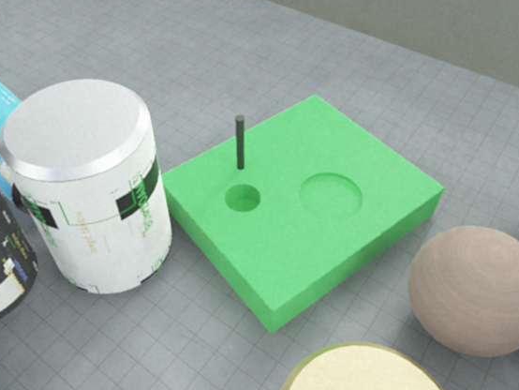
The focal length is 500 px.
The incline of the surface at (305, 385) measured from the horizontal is 0 deg.
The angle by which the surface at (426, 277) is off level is 63 deg.
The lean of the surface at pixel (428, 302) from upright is 14 deg.
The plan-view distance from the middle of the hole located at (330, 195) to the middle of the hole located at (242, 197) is 5.6 centimeters.
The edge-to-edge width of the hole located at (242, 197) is 2.4 centimeters.
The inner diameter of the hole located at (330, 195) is 4.1 centimeters.
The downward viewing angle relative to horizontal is 50 deg.
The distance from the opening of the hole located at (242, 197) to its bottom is 1.4 centimeters.
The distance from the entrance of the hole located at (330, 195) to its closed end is 0.3 centimeters.
